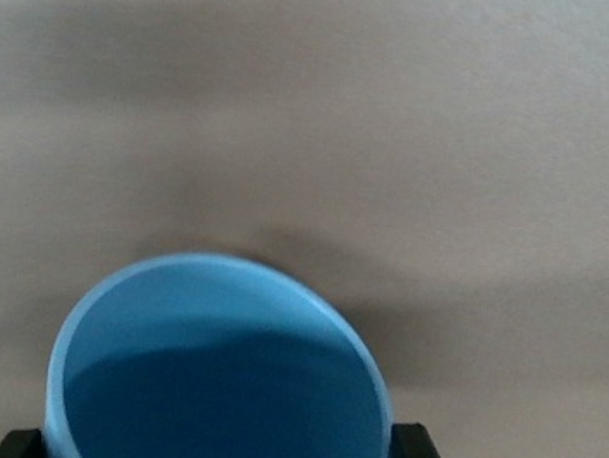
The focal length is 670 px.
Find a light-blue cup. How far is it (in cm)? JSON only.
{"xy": [217, 422], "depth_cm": 19.8}
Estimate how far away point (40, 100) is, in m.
0.186
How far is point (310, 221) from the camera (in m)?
0.188
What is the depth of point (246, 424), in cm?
19.4
